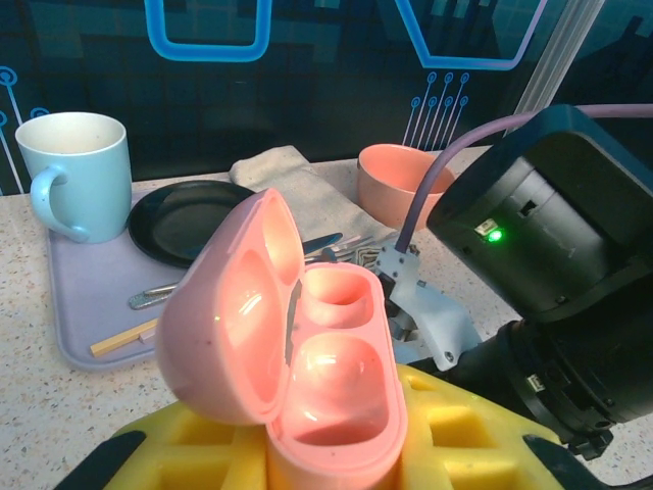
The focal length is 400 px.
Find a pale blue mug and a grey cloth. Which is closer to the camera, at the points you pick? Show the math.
Pale blue mug: at (89, 213), depth: about 35.7 cm
Grey cloth: at (320, 209), depth: about 46.3 cm
Comparison: 35.7 < 46.3
Closer: pale blue mug
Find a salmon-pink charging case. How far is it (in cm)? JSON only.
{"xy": [270, 341], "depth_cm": 6.7}
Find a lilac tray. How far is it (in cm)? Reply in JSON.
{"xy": [94, 278], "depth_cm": 35.5}
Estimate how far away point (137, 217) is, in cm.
39.7
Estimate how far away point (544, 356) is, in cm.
17.4
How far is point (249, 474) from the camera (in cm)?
5.5
